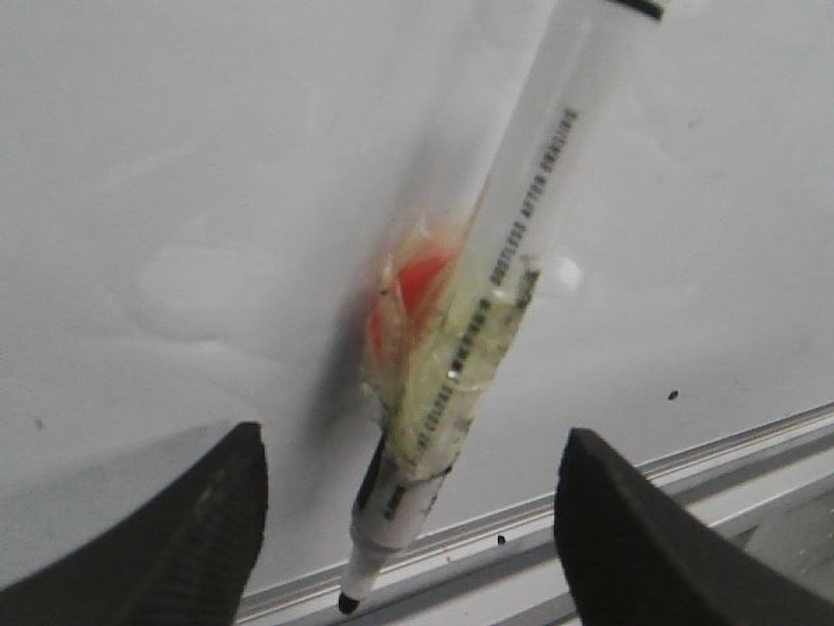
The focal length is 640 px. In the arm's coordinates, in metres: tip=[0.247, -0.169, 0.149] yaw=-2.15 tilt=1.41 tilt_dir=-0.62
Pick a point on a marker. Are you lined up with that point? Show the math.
Marker: pixel (456, 292)
Spot straight below the gripper: (410, 485)
Error right in the picture ≈ 0.000 m
Error up in the picture ≈ 0.012 m
Picture right, in the arm's axes = (cos(yaw), sin(yaw)) = (cos(-2.15), sin(-2.15)) = (-0.547, -0.837)
Picture up, in the arm's axes = (-sin(yaw), cos(yaw)) = (0.837, -0.547)
Move = error right * picture right + error up * picture up = 0.000 * (-0.547, -0.837) + 0.012 * (0.837, -0.547) = (0.010, -0.007) m
Goal = tip + move = (0.247, -0.169) + (0.010, -0.007) = (0.257, -0.176) m
Distance to move = sqrt(0.010^2 + (-0.007)^2) = 0.012 m
Lined up (within 0.02 m)? 0.012 < 0.02, so yes
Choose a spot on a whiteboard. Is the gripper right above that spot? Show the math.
Whiteboard: pixel (215, 162)
Spot straight below the gripper: (410, 485)
Error right in the picture ≈ -0.042 m
Error up in the picture ≈ 0.007 m
Picture right, in the arm's axes = (cos(yaw), sin(yaw)) = (cos(-2.15), sin(-2.15)) = (-0.547, -0.837)
Picture up, in the arm's axes = (-sin(yaw), cos(yaw)) = (0.837, -0.547)
Move = error right * picture right + error up * picture up = -0.042 * (-0.547, -0.837) + 0.007 * (0.837, -0.547) = (0.029, 0.031) m
Goal = tip + move = (0.247, -0.169) + (0.029, 0.031) = (0.276, -0.138) m
Distance to move = sqrt(0.029^2 + 0.031^2) = 0.042 m
Lined up (within 0.02 m)? 0.042 >= 0.02, so no
